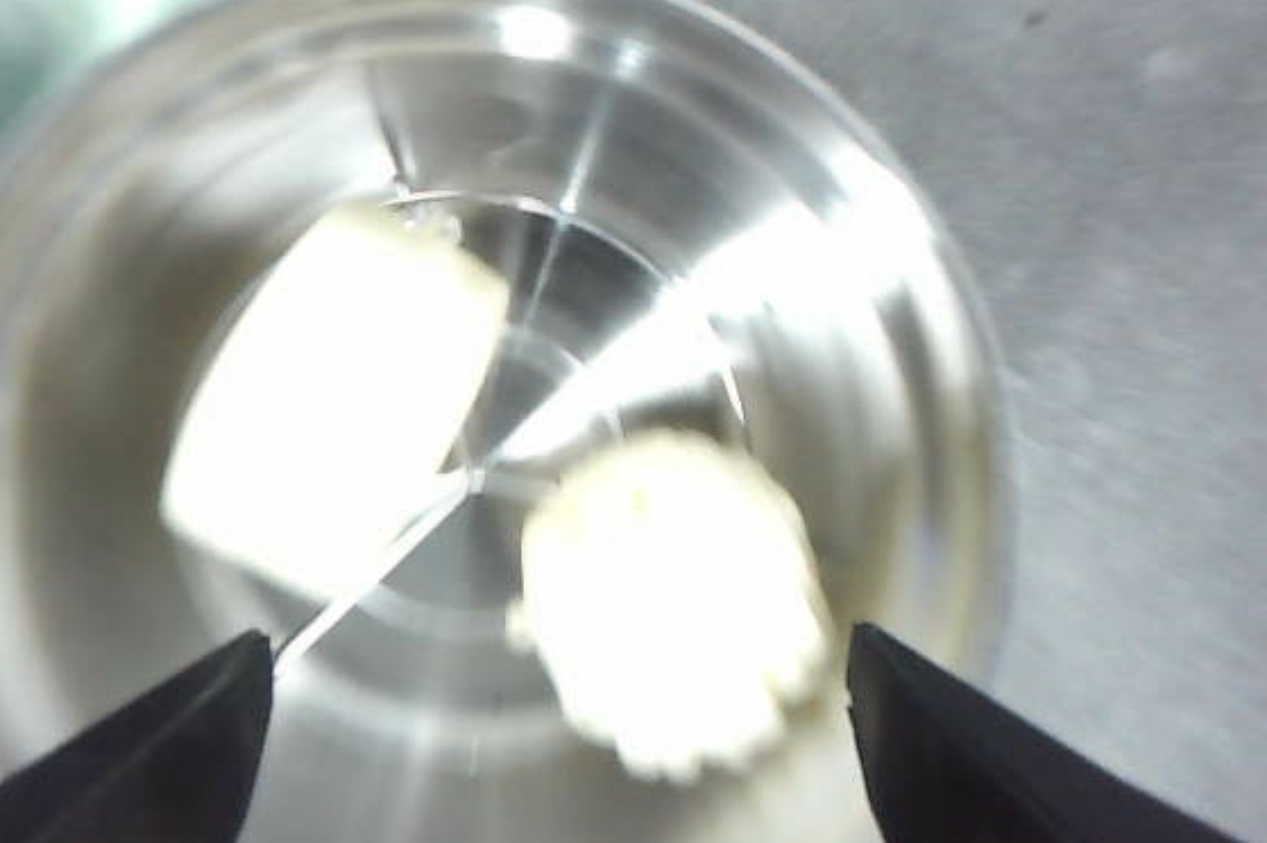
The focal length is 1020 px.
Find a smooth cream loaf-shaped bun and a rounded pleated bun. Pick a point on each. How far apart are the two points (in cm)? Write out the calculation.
Smooth cream loaf-shaped bun: at (332, 402), depth: about 15.3 cm
Rounded pleated bun: at (681, 603), depth: about 16.6 cm
Gap in the image plane: about 6.3 cm
Depth gap = 16.6 - 15.3 = 1.3 cm
Total distance = sqrt(gap in the image plane^2 + depth gap^2) = sqrt(6.3^2 + 1.3^2) = 6.4 cm
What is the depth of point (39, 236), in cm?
14.1
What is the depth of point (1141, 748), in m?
0.30
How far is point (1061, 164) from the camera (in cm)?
28.5
